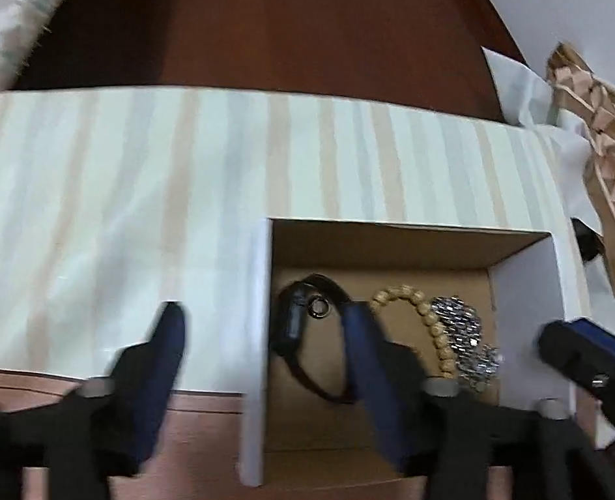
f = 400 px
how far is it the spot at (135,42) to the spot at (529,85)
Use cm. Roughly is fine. Estimated: 90 cm.
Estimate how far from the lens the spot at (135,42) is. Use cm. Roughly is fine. Approximately 79 cm.
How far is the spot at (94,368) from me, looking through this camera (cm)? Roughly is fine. The camera is 20 cm from the spot at (94,368).
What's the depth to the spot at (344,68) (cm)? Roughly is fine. About 89 cm from the camera.
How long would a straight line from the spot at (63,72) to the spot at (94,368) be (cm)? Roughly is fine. It comes to 83 cm.
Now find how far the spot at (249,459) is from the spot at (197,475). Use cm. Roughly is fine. approx 8 cm
